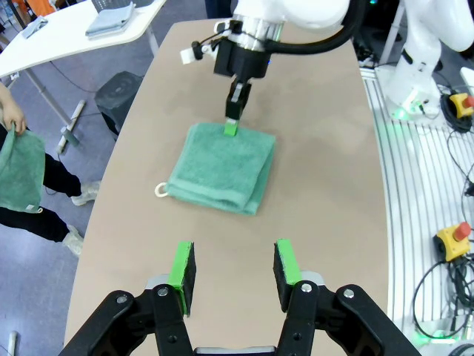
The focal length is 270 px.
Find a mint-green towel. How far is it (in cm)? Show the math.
Pixel: (221, 170)
Edges: (181, 156), (267, 177)
Size in the image = √((267 − 181)² + (177 − 156)²) = 89 px
Physical size ≈ 17.3 cm
Distance from the camera = focal length × physical size / size in the image = 270 × 17.3 / 89 = 52.5 cm
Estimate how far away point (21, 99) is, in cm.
219.3
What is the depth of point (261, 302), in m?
0.411
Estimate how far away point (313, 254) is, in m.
0.438
